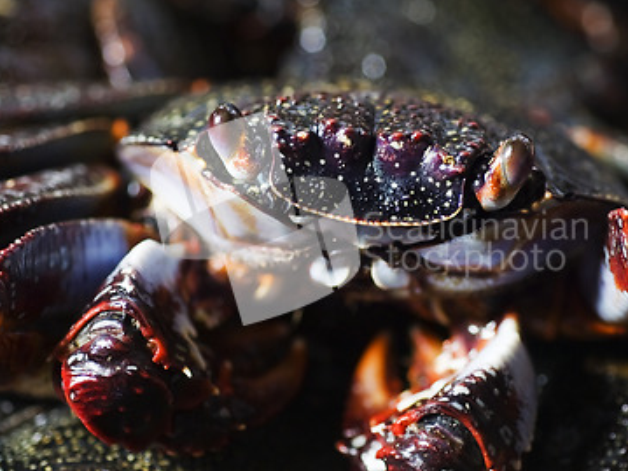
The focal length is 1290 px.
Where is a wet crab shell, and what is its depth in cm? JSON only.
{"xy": [361, 154], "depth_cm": 15.9}
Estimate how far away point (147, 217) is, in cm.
18.3
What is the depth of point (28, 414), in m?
0.184
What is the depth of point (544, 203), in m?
0.165
